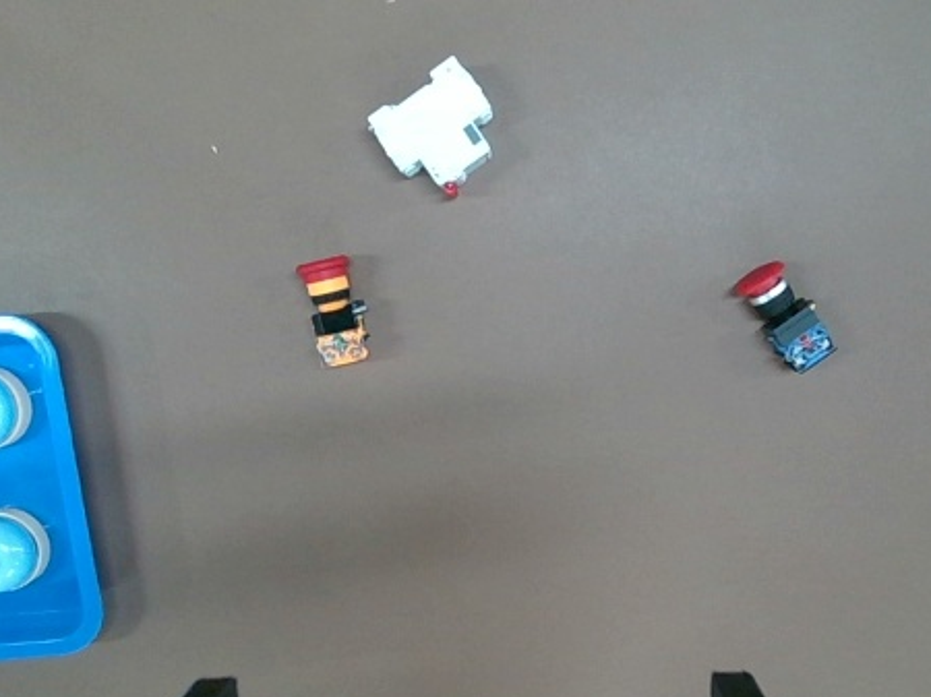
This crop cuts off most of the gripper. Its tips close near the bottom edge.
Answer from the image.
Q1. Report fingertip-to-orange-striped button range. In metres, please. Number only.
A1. 0.446

